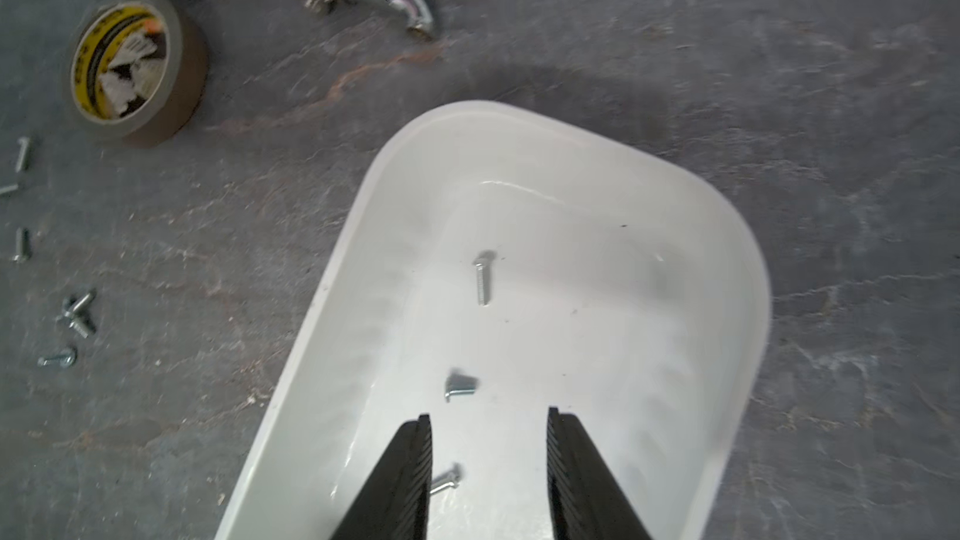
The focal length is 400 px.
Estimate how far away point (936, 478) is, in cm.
17.5
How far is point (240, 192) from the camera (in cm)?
25.8
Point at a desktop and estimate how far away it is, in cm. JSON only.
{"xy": [848, 68], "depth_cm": 20.4}
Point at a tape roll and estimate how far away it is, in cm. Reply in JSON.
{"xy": [129, 68], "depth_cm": 27.8}
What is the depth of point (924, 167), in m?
0.19
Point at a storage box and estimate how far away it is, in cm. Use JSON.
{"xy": [750, 263], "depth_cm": 13.9}
